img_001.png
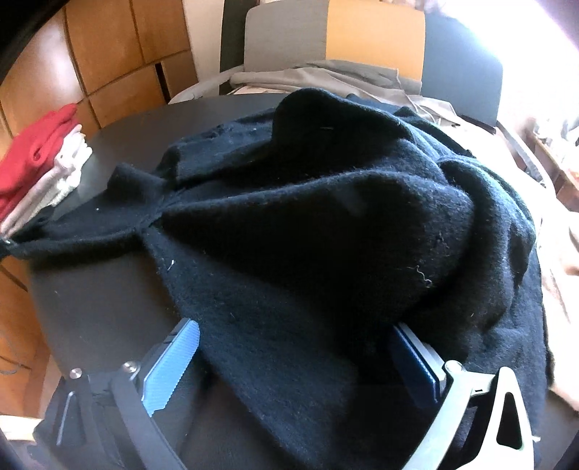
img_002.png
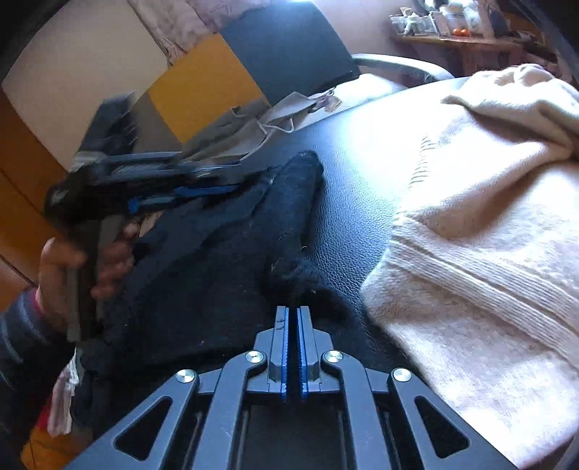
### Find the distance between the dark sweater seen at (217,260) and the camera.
The camera is 7.7in from the dark sweater seen at (217,260).

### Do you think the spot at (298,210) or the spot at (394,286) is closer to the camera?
The spot at (394,286), I think.

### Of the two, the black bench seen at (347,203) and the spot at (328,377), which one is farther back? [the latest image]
Farther: the black bench seen at (347,203)

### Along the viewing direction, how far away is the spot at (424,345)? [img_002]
Depth: 3.5in.

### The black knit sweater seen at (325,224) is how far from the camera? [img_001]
Approximately 4.1in.

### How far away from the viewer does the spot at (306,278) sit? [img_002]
I'd estimate 5.2in.

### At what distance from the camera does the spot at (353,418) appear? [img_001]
Estimated at 3.3in.

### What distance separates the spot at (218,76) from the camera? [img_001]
Close to 25.5in.

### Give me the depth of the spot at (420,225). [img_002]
4.0in.

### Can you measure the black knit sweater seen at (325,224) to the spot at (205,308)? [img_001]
About 3.1in apart.

